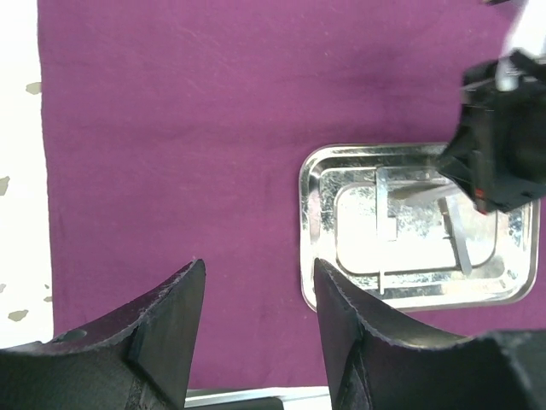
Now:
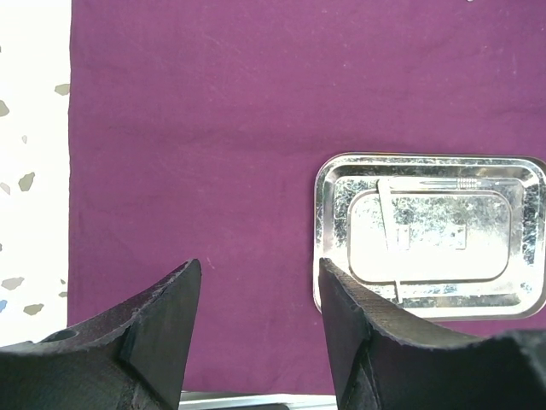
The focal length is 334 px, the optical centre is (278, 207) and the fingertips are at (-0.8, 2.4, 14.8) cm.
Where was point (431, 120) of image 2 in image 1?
[415, 109]
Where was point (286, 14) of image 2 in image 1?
[264, 3]
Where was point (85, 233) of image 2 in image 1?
[67, 237]
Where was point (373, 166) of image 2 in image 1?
[358, 157]
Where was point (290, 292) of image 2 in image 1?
[278, 287]
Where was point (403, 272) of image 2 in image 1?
[390, 263]
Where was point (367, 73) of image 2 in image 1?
[349, 62]
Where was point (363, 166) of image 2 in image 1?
[348, 157]
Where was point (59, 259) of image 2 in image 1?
[41, 264]
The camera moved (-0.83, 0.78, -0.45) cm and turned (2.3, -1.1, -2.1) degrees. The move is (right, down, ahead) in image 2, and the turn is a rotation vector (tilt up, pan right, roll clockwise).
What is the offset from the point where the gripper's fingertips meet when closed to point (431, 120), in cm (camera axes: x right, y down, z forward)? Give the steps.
In image 1: (415, 109)
Lens distortion: small
Corrected for the turn = (415, 109) rotated by (-2.3, 1.1, 2.1) degrees = (424, 128)
Shift in y = 128 - 120 = 8 px, too small to triangulate
Estimated depth ~ 32.7 cm
Right of the camera = (x - centre x) * depth / focal length = (431 - 278) * 32.7 / 334 = 15.0 cm
Down from the camera = (y - centre y) * depth / focal length = (120 - 207) * 32.7 / 334 = -8.5 cm
From the fingertips = (right, down, depth) - fingertips = (15.0, -8.5, 32.7) - (-0.8, 2.4, 14.8) = (15.8, -10.9, 17.9) cm
Is that point where the fingertips would close? no
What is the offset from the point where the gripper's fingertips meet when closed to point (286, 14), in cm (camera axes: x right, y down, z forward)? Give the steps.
In image 1: (264, 3)
Lens distortion: small
Corrected for the turn = (264, 3) rotated by (-2.3, 1.1, 2.1) degrees = (278, 21)
Shift in x = 278 - 286 = -8 px, too small to triangulate
Estimated depth ~ 31.0 cm
Right of the camera ~ 0.7 cm
Down from the camera ~ -18.1 cm
From the fingertips = (right, down, depth) - fingertips = (0.7, -18.1, 31.0) - (-0.8, 2.4, 14.8) = (1.5, -20.5, 16.2) cm
Is that point where the fingertips would close? no
